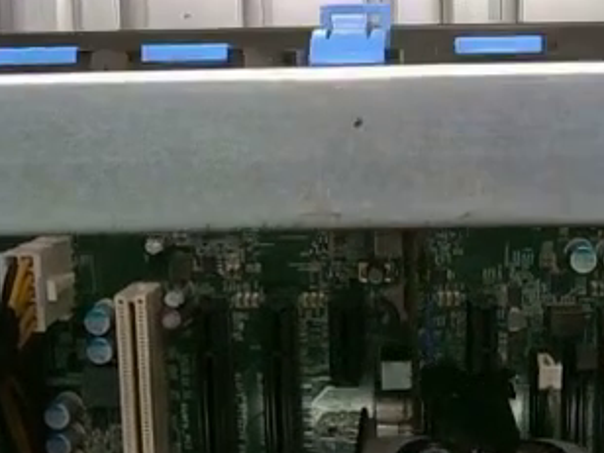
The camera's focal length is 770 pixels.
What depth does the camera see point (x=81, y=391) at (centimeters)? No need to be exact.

About 25 cm.

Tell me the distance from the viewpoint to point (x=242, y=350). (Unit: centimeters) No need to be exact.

About 25 cm.

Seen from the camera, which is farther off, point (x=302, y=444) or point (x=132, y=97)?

Point (x=302, y=444).

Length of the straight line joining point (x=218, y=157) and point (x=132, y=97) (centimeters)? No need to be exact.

About 1 cm.

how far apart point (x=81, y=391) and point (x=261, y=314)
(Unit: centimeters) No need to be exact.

About 6 cm.

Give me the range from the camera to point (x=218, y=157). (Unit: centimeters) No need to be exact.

About 8 cm.

